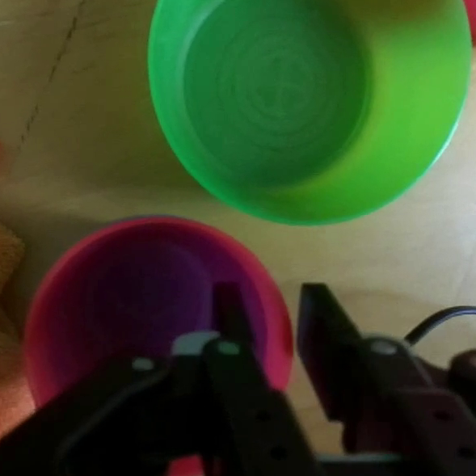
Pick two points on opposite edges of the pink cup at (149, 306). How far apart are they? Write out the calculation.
Real size ≈ 7.5 cm
Endpoints: (28, 315), (282, 298)
Size in the image = √((282 − 28)² + (315 − 298)²) = 255 px
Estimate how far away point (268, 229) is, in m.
0.269
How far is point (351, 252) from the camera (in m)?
0.273
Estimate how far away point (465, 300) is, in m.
0.280
